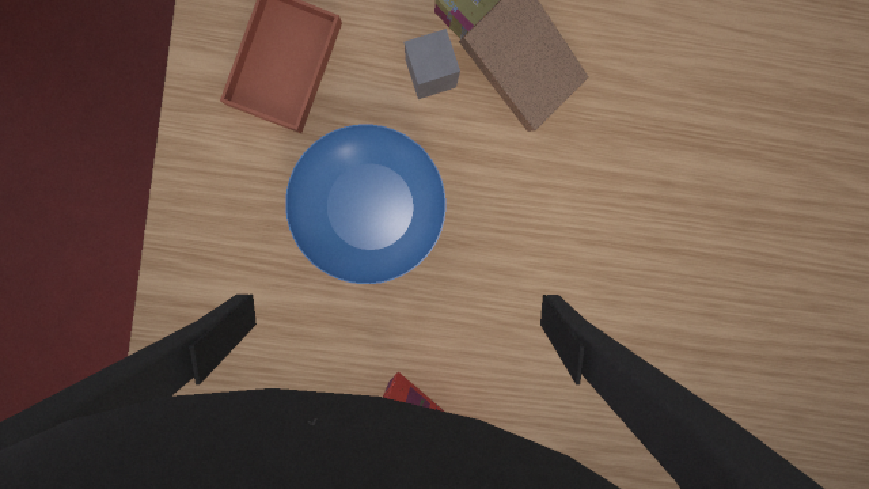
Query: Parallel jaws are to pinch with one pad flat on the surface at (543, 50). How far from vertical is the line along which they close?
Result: 18°
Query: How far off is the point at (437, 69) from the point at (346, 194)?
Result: 14.6 cm
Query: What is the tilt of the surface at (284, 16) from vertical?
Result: 90°
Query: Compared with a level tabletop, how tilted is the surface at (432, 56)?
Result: 0°
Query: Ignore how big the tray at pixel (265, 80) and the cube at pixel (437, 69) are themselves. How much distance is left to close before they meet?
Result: 7.2 cm
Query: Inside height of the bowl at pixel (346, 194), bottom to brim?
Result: 3.0 cm
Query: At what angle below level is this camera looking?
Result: 88°
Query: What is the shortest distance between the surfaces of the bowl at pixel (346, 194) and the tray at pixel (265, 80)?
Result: 3.4 cm
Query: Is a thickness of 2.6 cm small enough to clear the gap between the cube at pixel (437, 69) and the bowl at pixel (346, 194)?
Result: yes
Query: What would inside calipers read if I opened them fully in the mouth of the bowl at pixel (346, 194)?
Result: 14.5 cm
